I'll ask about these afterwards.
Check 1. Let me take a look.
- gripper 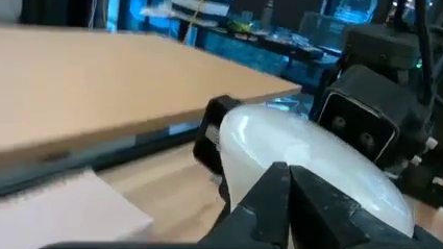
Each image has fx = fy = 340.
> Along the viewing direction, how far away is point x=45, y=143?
~0.480 meters
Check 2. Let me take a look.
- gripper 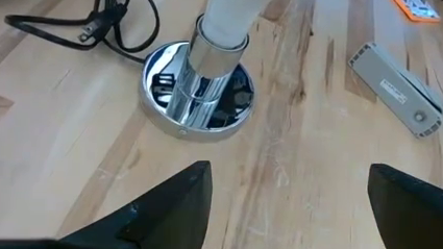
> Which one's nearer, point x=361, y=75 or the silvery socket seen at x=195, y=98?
The silvery socket seen at x=195, y=98
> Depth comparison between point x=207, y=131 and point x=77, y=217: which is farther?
Point x=207, y=131
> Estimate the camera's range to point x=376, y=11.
~0.483 meters
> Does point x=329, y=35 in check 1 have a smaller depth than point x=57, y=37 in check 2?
No
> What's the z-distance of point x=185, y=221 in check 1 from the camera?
~0.415 meters
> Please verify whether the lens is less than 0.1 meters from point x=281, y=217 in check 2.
No
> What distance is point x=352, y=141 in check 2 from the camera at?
~0.328 meters
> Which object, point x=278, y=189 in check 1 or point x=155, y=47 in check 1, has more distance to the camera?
Point x=155, y=47 in check 1
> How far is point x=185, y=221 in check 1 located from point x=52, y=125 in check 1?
~0.258 meters
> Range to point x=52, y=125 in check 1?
~0.520 meters
